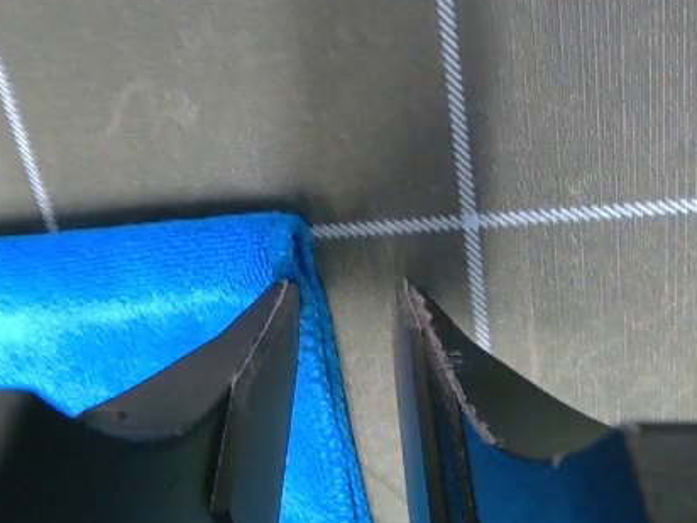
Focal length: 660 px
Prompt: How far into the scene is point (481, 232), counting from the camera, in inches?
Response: The depth is 5.5 inches.

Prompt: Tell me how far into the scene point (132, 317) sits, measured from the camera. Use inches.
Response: About 6.5 inches from the camera.

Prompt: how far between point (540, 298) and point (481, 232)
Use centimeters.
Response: My estimate is 2.0 centimeters.

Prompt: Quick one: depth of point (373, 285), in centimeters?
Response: Close to 15.3 centimeters.

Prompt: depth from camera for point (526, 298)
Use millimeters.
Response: It's about 145 millimeters away.

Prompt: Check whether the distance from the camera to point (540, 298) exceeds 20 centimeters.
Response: no

